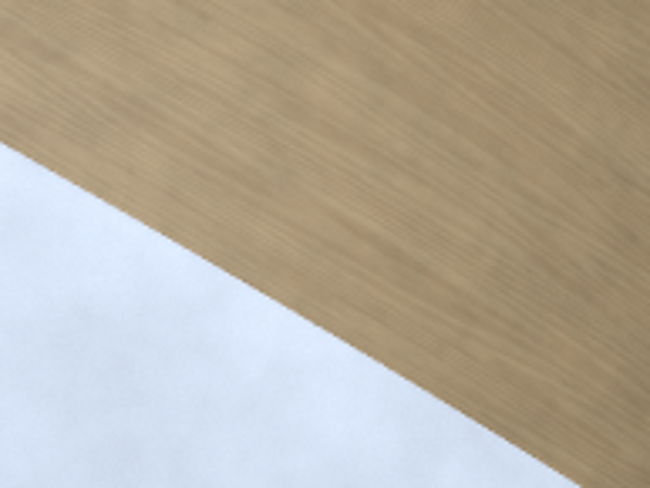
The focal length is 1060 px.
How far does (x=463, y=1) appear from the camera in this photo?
1.112 m

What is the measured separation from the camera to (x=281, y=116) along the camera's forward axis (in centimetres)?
104.8

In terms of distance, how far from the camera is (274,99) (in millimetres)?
1049

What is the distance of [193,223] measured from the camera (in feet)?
3.328

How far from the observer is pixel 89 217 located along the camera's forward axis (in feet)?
0.965

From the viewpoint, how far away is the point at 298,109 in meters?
1.053

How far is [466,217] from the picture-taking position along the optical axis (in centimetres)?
108.1
